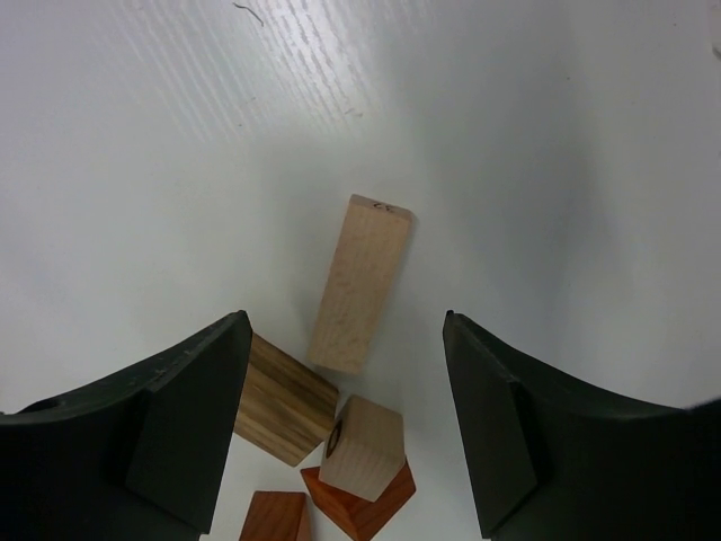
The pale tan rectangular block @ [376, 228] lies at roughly 16.9 cm from the camera.
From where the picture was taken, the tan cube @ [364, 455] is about 19.3 cm away.
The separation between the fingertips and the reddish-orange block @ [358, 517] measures 12.2 cm.
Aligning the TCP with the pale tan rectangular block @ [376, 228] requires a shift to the right.
